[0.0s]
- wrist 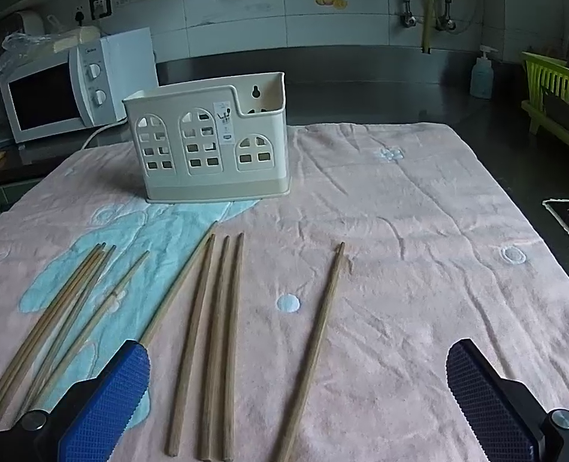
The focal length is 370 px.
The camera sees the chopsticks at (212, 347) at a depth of 262 millimeters.
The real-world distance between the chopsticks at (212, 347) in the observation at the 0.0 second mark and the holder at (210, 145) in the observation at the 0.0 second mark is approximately 247 millimeters.
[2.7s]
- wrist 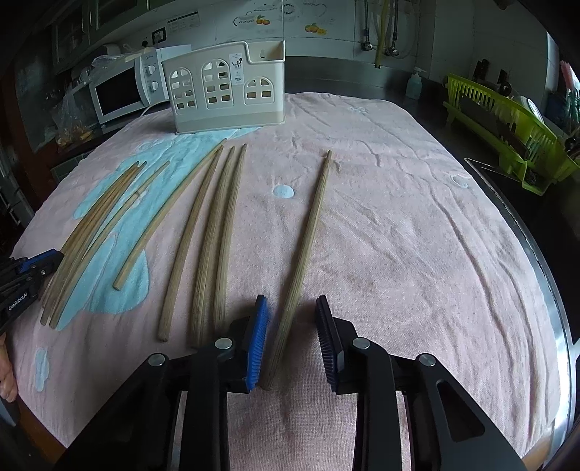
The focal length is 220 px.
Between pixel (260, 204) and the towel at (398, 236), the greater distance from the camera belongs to pixel (260, 204).
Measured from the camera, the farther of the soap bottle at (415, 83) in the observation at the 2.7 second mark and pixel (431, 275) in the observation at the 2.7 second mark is the soap bottle at (415, 83) in the observation at the 2.7 second mark.
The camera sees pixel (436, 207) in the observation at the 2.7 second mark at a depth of 186 millimeters.
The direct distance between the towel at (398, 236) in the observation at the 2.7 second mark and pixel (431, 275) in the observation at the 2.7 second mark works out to 42 millimeters.
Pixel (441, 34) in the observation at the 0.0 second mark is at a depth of 998 millimeters.
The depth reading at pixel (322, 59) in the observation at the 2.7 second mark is 763 millimeters.
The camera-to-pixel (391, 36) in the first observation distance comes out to 1037 millimeters.
